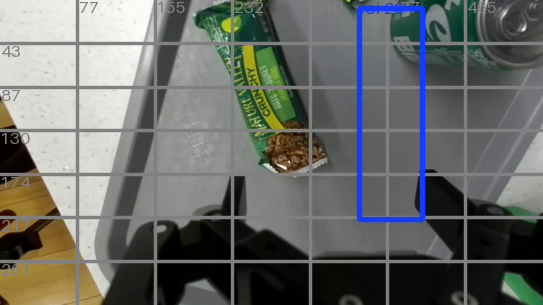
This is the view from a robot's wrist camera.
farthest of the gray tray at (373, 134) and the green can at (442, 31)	gray tray
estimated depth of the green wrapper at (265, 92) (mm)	225
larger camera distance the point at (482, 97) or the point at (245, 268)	point at (482, 97)
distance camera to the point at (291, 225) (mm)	284
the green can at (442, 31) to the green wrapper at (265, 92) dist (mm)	114
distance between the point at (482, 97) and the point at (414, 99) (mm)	55
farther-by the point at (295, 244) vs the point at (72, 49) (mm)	52
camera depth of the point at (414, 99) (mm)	254
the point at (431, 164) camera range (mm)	271
